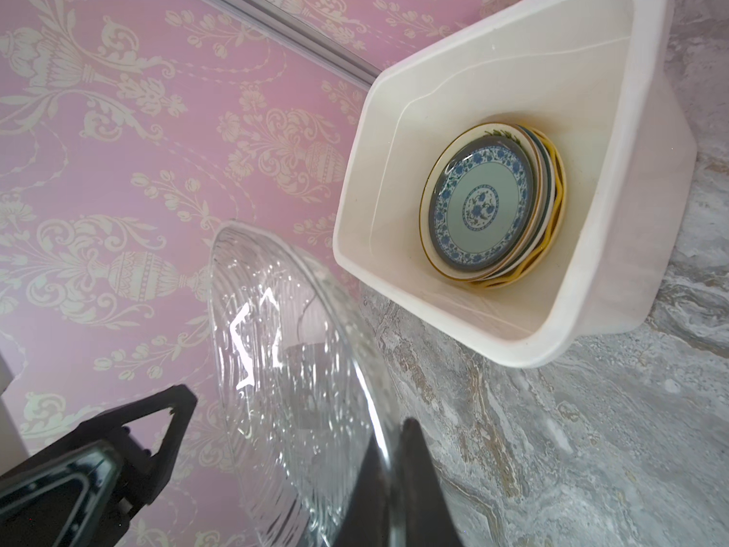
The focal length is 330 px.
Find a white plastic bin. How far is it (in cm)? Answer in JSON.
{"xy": [557, 65], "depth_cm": 27.0}
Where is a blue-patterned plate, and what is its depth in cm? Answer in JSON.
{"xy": [483, 198], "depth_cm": 39.8}
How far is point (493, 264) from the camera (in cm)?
35.7
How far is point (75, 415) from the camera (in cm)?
53.0
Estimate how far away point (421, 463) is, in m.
0.076
